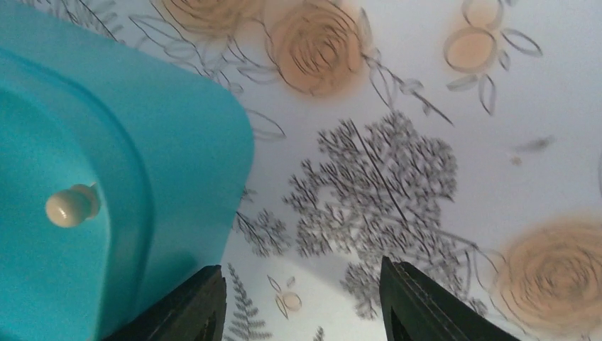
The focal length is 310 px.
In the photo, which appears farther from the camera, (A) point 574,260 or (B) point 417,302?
(A) point 574,260

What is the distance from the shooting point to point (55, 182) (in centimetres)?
11.1

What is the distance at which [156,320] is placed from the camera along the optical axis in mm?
61

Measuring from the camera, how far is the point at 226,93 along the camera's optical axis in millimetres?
98

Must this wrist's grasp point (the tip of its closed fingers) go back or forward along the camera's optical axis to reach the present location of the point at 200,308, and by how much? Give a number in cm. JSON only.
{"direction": "back", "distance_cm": 1.9}

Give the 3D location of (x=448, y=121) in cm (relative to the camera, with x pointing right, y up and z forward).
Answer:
(4.3, 1.5, 8.9)

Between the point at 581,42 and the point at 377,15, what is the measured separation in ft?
0.172

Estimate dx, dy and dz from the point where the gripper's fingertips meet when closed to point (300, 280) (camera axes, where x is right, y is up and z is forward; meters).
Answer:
(-0.003, -0.006, 0.018)

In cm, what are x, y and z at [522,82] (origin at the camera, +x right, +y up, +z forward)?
(6.0, 2.5, 8.3)

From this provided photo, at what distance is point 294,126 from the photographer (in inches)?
3.87

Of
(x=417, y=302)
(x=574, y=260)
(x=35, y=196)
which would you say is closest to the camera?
(x=417, y=302)

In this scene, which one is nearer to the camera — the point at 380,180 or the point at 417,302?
the point at 417,302

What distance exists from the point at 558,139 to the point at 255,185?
0.301 feet

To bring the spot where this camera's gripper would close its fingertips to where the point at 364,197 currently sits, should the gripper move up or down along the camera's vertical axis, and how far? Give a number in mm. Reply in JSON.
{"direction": "up", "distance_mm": 26}

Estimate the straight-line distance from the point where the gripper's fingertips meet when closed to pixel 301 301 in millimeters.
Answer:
26

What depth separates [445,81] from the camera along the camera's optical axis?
0.086m

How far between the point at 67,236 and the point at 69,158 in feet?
0.101

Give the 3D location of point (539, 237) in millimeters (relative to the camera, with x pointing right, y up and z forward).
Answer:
(73, -20, 92)

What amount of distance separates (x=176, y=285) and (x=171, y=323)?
22 mm

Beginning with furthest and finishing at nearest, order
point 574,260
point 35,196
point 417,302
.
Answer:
point 35,196 > point 574,260 > point 417,302

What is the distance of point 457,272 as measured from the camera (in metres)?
0.101

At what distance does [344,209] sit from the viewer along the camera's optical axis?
103 millimetres

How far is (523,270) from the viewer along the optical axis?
0.096 m

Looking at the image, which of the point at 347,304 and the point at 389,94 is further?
the point at 347,304

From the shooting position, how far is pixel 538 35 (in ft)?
0.259

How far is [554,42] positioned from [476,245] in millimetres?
61

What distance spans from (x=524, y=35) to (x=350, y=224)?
72 millimetres
